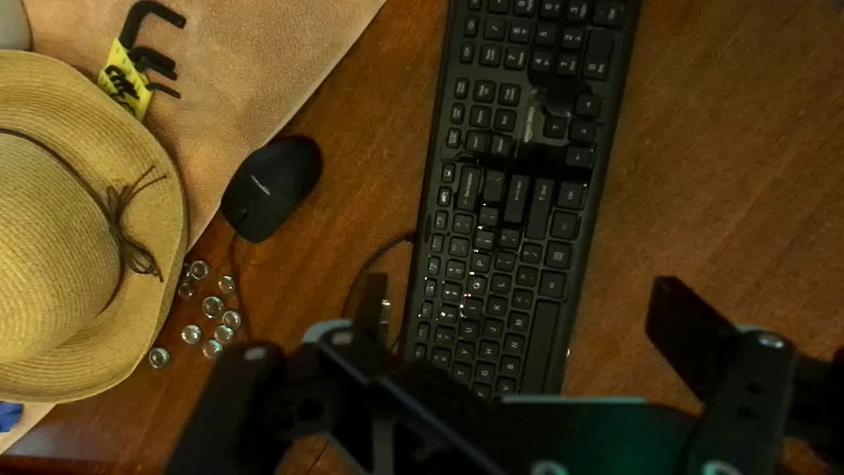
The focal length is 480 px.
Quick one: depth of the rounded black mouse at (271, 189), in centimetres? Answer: 41.2 cm
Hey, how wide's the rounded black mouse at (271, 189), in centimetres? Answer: 6.0 cm
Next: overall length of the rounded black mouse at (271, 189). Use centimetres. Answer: 10.7 cm
